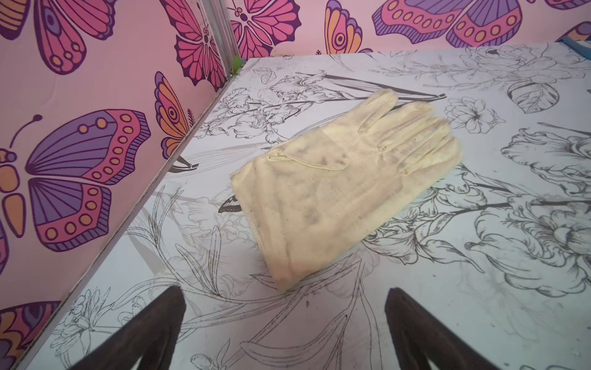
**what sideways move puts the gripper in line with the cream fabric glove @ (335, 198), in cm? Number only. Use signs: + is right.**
+4.9

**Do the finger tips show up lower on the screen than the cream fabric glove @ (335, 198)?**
yes

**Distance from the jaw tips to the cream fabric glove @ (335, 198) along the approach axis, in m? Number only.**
0.109

